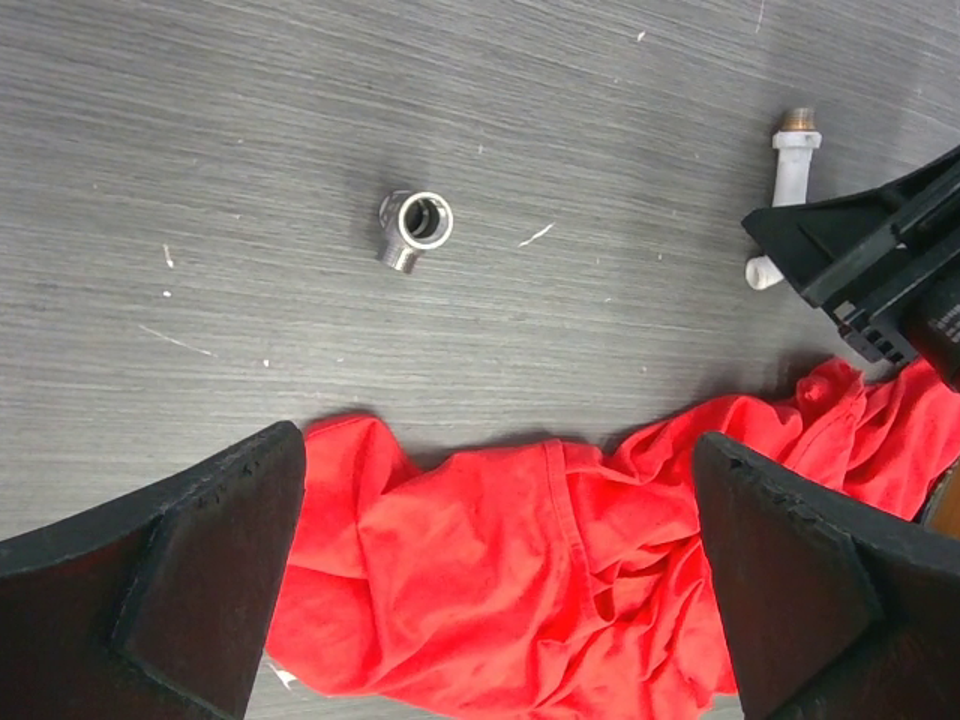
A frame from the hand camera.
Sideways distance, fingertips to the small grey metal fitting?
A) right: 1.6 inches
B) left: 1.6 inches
B
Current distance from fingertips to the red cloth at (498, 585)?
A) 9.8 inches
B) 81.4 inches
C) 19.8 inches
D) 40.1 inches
A
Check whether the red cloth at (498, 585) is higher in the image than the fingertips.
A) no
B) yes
A
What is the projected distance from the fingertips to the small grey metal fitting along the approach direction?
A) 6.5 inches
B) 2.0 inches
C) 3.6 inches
A
